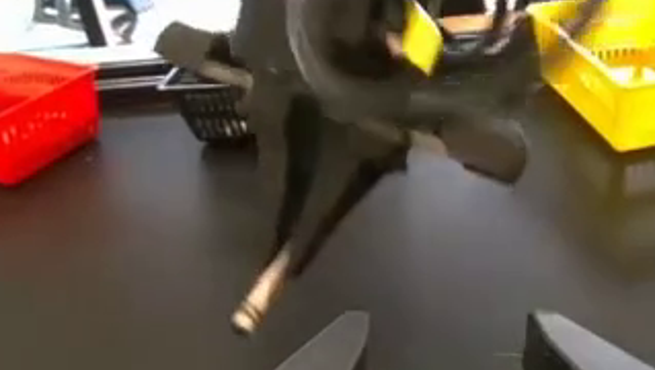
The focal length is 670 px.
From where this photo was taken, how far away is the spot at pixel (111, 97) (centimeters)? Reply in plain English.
About 61.5 cm from the camera.
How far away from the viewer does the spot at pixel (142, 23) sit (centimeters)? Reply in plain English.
Its depth is about 247.4 cm.
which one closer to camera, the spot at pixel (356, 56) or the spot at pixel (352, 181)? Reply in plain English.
The spot at pixel (356, 56) is in front.
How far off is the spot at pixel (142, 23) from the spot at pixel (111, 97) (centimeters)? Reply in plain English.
It's about 198.0 cm.
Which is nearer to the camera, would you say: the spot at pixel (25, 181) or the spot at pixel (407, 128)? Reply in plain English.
The spot at pixel (407, 128) is closer to the camera.
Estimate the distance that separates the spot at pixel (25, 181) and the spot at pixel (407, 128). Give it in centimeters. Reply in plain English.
It's about 35.3 cm.
